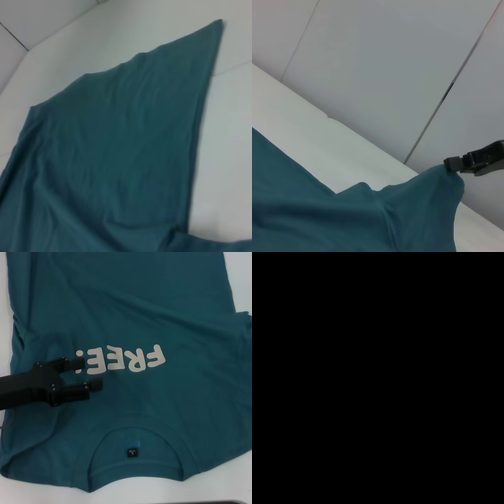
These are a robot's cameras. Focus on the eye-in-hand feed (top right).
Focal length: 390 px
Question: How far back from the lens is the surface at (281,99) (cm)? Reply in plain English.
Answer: The range from the camera to the surface at (281,99) is 81.5 centimeters.

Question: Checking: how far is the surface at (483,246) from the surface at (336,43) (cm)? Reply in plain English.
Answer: The estimated distance from the surface at (336,43) to the surface at (483,246) is 56.0 centimeters.

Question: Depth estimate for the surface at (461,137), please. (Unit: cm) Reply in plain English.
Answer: From the lens, the surface at (461,137) is about 84.3 centimeters away.

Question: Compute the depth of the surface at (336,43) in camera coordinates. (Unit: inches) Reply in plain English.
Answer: The depth of the surface at (336,43) is 37.0 inches.

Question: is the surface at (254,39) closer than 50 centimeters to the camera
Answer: No.

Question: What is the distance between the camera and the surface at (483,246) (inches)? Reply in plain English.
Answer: The surface at (483,246) is at a depth of 25.0 inches.

